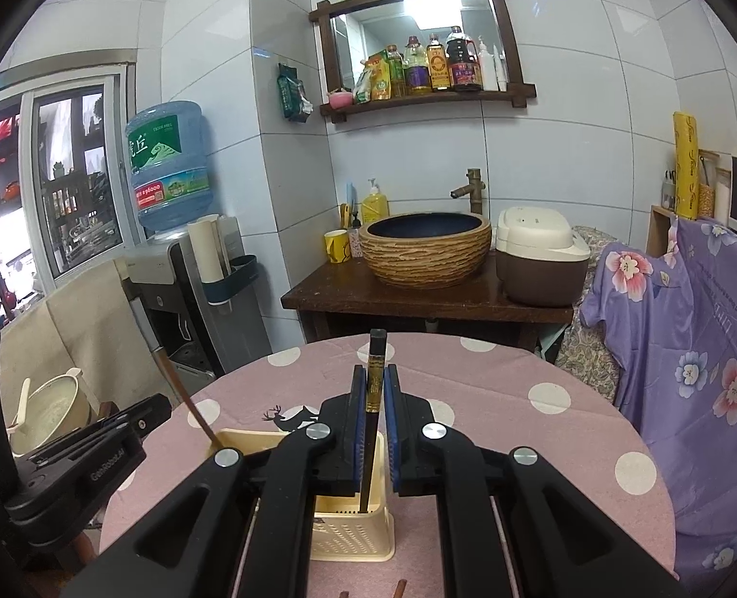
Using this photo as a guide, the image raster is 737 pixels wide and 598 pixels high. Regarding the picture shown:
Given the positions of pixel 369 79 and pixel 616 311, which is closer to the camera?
pixel 616 311

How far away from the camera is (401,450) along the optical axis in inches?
2.88

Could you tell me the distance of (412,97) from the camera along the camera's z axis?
791mm

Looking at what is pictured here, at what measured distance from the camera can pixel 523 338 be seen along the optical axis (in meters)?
0.67

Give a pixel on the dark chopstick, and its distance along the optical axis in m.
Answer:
(375, 372), 0.123 m

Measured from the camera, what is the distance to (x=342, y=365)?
0.53 meters

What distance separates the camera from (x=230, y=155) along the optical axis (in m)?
0.76

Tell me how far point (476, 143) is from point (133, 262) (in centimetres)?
119.6

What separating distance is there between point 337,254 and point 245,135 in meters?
0.52

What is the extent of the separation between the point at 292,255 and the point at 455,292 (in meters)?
0.51

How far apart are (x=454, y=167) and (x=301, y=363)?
826 millimetres

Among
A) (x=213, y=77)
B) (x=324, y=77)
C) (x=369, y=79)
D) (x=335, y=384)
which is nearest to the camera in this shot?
(x=335, y=384)

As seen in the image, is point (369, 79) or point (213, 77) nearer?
point (213, 77)

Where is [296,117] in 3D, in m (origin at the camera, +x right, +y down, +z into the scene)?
(-0.228, -0.568, 0.782)

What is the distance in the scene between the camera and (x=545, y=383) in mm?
396

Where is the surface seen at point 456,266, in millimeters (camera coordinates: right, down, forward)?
(215, -79, 705)

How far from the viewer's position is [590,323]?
538 mm

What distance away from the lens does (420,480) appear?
6.4cm
